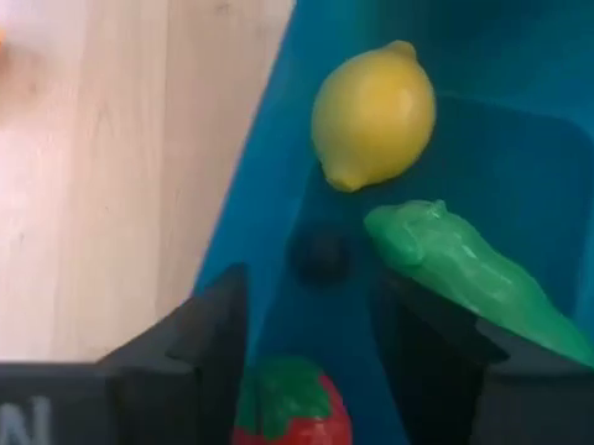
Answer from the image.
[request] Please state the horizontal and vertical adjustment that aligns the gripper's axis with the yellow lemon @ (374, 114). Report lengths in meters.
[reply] Right by 0.03 m, then up by 0.04 m.
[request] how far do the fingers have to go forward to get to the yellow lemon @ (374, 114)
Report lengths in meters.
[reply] Around 0.04 m.
